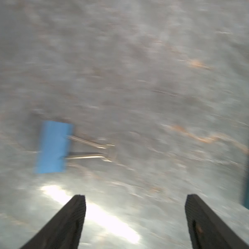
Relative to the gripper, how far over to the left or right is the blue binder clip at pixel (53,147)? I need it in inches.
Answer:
Left 3.4 inches.
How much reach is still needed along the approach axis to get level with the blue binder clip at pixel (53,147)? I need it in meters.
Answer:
0.061 meters.
